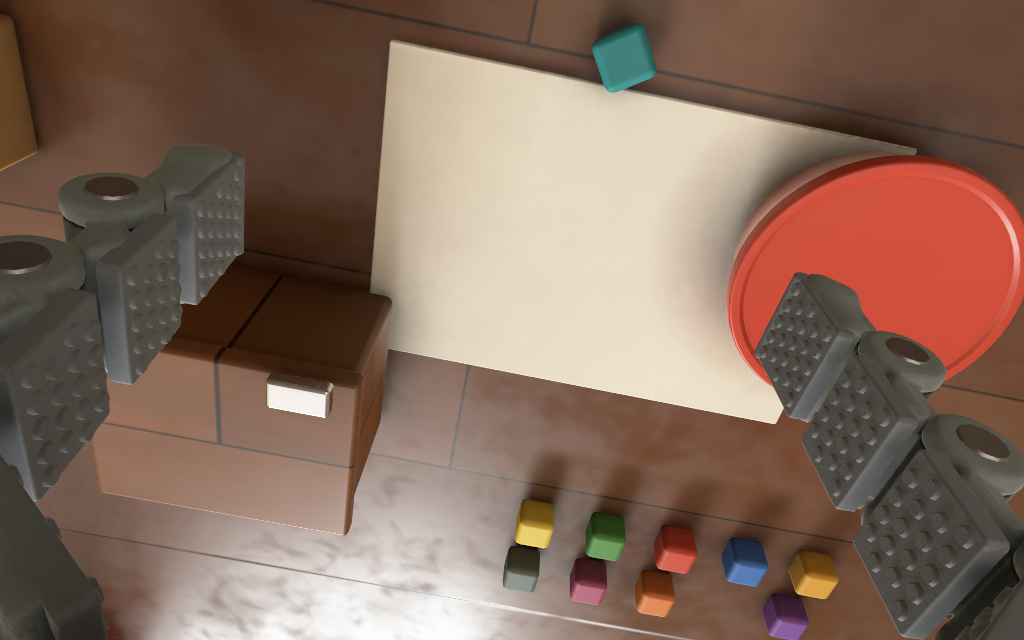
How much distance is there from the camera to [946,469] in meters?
0.101

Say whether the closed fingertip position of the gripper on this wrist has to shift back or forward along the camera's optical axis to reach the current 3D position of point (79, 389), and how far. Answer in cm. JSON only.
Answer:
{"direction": "back", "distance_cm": 5.8}

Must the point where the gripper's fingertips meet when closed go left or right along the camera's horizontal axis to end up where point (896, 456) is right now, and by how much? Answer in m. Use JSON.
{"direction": "right", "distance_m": 0.063}

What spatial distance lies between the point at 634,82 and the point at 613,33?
0.023m

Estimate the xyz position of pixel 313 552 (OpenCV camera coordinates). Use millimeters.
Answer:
(-153, 179, 532)

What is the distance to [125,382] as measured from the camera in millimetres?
108

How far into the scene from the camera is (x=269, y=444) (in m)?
0.347

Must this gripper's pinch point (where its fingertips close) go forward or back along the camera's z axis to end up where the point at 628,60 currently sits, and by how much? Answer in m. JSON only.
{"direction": "forward", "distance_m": 0.153}

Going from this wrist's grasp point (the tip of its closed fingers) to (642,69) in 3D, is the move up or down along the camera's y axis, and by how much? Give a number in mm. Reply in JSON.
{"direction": "up", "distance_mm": 97}

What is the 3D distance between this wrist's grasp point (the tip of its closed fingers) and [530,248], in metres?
0.232

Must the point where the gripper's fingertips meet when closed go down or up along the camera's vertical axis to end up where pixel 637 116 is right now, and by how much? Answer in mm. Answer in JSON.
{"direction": "up", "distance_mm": 86}

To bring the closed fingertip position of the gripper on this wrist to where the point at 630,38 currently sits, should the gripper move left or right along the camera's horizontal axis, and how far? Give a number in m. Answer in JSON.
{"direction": "right", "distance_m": 0.049}

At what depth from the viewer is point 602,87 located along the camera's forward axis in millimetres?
331

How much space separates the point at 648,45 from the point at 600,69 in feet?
0.074

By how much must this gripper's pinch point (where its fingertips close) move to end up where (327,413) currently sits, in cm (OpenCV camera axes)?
(-8.3, 5.4, 15.4)

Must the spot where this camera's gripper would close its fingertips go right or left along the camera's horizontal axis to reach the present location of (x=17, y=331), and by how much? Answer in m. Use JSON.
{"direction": "left", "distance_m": 0.060}

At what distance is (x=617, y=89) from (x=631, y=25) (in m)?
0.027

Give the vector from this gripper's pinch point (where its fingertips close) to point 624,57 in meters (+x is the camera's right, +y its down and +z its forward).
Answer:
(0.047, -0.102, 0.153)

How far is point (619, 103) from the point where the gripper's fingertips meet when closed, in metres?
0.213

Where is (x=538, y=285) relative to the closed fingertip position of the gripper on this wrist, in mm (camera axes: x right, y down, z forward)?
(13, -7, 243)
